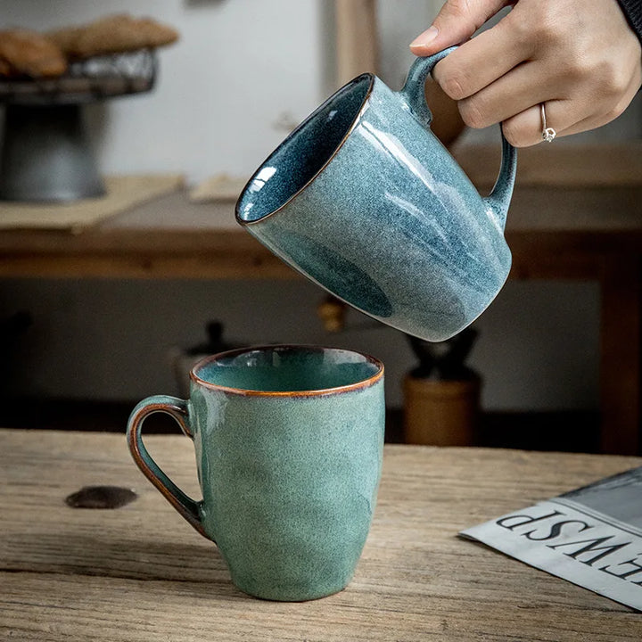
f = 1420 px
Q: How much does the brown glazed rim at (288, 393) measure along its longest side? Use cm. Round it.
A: about 8 cm
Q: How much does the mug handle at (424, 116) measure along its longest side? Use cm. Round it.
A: about 8 cm
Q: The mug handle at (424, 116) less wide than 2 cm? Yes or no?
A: no
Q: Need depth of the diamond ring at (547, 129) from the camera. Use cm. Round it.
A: about 69 cm
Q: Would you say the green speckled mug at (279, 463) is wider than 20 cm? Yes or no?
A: no
